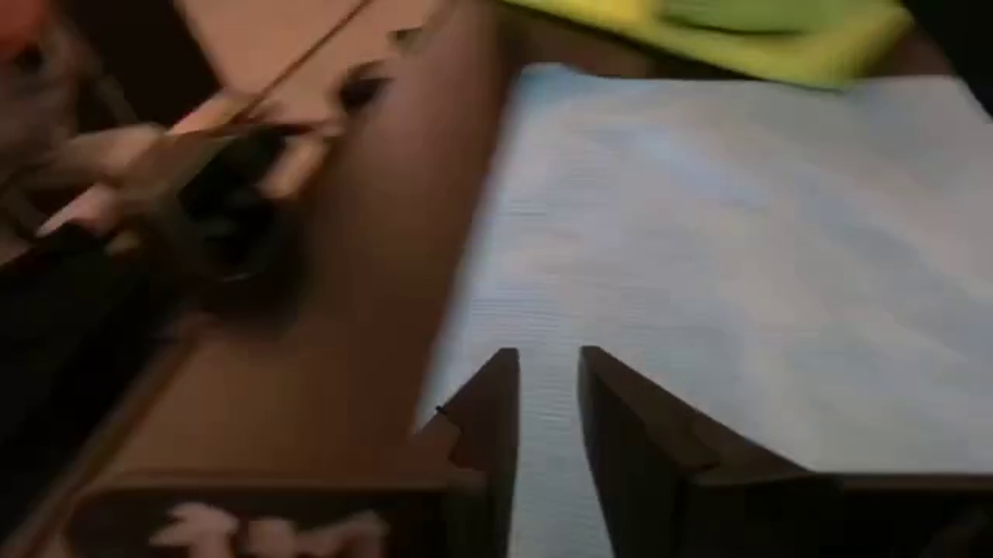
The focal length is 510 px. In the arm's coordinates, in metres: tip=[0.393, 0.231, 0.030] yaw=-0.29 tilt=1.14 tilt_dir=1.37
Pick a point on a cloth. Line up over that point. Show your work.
Cloth: pixel (736, 227)
Where the gripper would land: (563, 443)
Gap right in the picture ≈ 0.067 m
Gap up in the picture ≈ 0.073 m
Picture right, in the arm's axes = (cos(yaw), sin(yaw)) = (cos(-0.29), sin(-0.29)) = (0.958, -0.286)
Picture up, in the arm's axes = (-sin(yaw), cos(yaw)) = (0.286, 0.958)
Move = gap right × picture right + gap up × picture up = 0.067 × (0.958, -0.286) + 0.073 × (0.286, 0.958) = (0.085, 0.051) m
Target = tip + move = (0.393, 0.231) + (0.085, 0.051) = (0.478, 0.282) m
Length of the move = √(0.085² + 0.051²) = 0.099 m
Lined up already (within 0.02 m)? 0.099 ≥ 0.02, so no
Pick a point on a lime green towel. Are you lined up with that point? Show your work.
Lime green towel: pixel (823, 56)
Where the gripper would land: (563, 443)
Gap right in the picture ≈ 0.126 m
Gap up in the picture ≈ 0.157 m
Picture right, in the arm's axes = (cos(yaw), sin(yaw)) = (cos(-0.29), sin(-0.29)) = (0.958, -0.286)
Picture up, in the arm's axes = (-sin(yaw), cos(yaw)) = (0.286, 0.958)
Move = gap right × picture right + gap up × picture up = 0.126 × (0.958, -0.286) + 0.157 × (0.286, 0.958) = (0.166, 0.114) m
Target = tip + move = (0.393, 0.231) + (0.166, 0.114) = (0.559, 0.345) m
Length of the move = √(0.166² + 0.114²) = 0.201 m
Lined up (within 0.02 m)? 0.201 ≥ 0.02, so no
